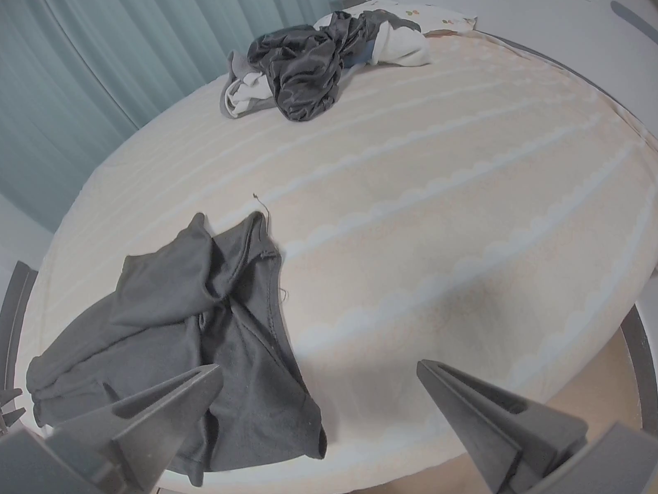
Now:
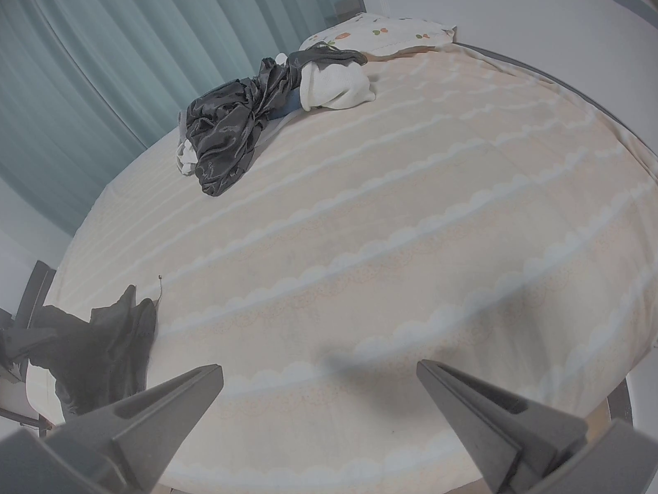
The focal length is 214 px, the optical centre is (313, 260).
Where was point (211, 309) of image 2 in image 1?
[380, 203]
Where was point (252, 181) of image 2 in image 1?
[352, 107]
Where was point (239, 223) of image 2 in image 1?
[364, 135]
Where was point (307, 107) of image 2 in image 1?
[376, 60]
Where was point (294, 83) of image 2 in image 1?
[369, 36]
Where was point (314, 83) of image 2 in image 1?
[390, 38]
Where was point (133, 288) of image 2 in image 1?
[202, 217]
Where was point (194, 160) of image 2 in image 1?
[261, 93]
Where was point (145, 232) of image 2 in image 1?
[193, 170]
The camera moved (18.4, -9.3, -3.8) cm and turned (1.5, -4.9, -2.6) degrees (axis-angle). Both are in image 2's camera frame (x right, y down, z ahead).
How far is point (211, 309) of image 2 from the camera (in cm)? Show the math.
Match in image 1: (380, 203)
Lens distortion: too large to triangulate
Estimated depth ≈ 21.1 cm
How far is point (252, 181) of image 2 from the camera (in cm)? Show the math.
Match in image 1: (352, 107)
Lens distortion: too large to triangulate
Estimated depth ≈ 30.9 cm
